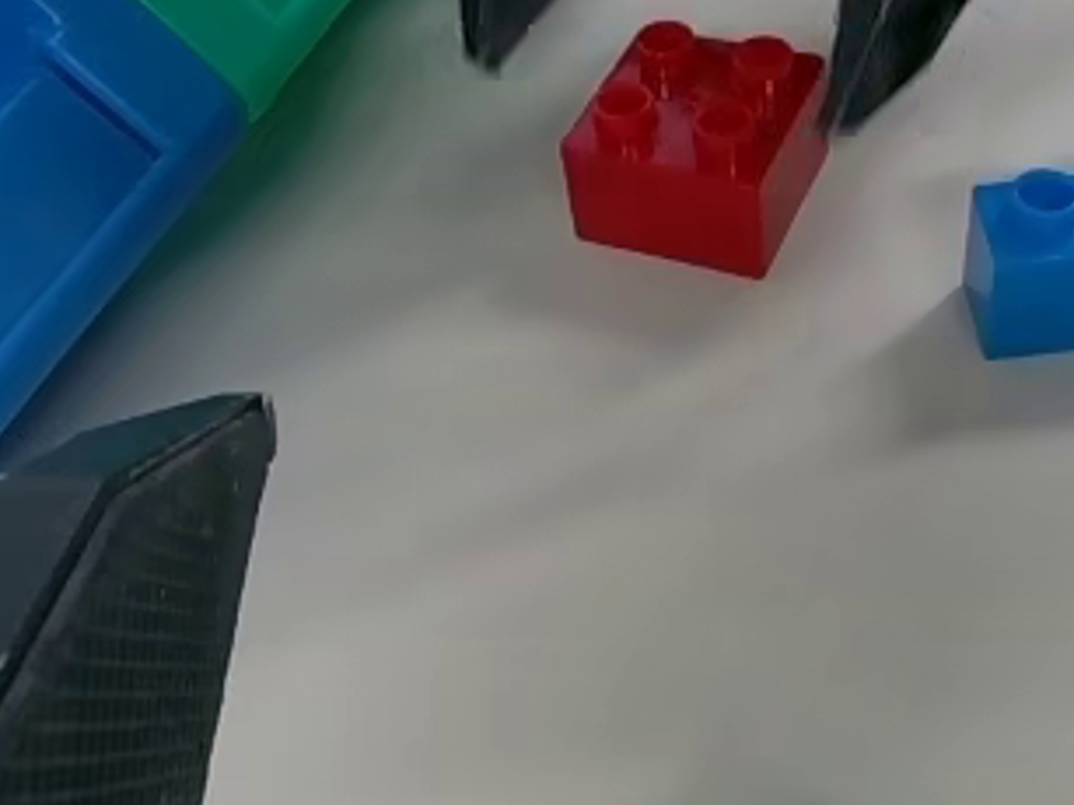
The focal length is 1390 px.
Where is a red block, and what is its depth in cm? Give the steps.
Pixel: (697, 148)
Edge pixels: (582, 118), (818, 170)
Apparent size = √((818 − 582)² + (170 − 118)²) = 242 px
True size ≈ 3.8 cm
Distance = focal length × true size ÷ apparent size = 1390 × 3.8 ÷ 242 = 21.8 cm
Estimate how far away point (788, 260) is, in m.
0.21
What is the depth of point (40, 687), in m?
0.06
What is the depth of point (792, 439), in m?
0.19
